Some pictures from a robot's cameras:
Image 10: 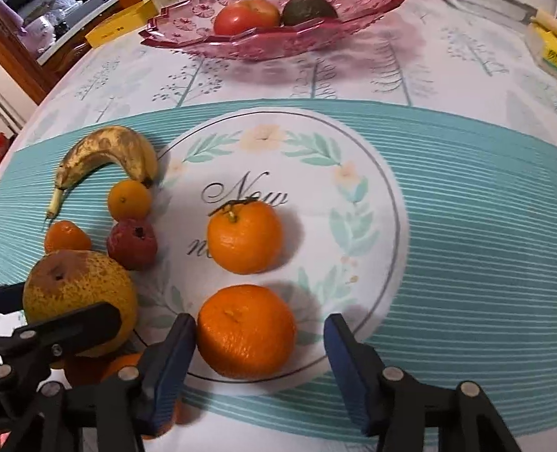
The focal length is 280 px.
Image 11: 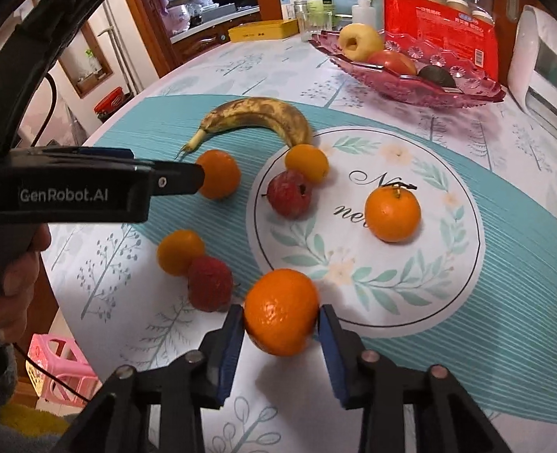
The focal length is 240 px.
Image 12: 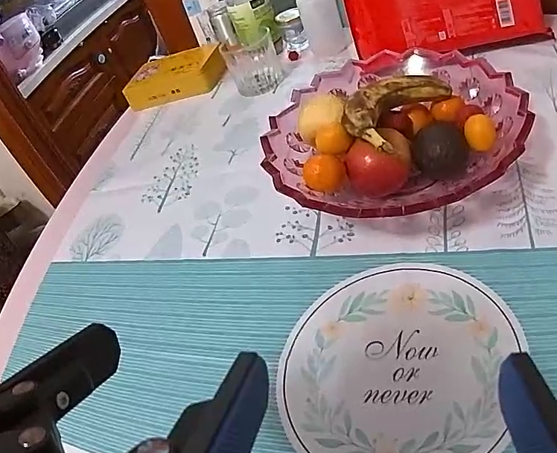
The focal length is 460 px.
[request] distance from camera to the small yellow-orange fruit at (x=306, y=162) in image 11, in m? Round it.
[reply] 0.18 meters
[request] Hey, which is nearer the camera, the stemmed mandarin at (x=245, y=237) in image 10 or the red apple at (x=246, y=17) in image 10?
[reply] the stemmed mandarin
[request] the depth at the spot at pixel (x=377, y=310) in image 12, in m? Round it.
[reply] 0.38 meters
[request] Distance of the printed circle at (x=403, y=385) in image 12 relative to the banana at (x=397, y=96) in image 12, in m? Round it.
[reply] 0.28 meters
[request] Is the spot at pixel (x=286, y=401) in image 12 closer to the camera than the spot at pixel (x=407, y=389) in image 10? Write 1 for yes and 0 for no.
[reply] 0
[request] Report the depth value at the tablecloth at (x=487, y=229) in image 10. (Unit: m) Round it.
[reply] 0.14 meters
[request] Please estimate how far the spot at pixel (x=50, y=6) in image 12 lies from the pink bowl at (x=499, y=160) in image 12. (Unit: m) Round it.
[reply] 1.80 meters
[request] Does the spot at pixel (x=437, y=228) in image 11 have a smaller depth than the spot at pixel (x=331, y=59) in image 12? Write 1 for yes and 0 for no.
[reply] 1
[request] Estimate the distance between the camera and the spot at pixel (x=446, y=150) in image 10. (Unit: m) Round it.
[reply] 0.17 meters
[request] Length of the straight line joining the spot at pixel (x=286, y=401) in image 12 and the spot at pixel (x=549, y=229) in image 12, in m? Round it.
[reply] 0.28 meters
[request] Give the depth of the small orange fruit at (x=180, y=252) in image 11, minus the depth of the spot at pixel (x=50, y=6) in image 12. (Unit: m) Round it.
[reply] -1.35 meters
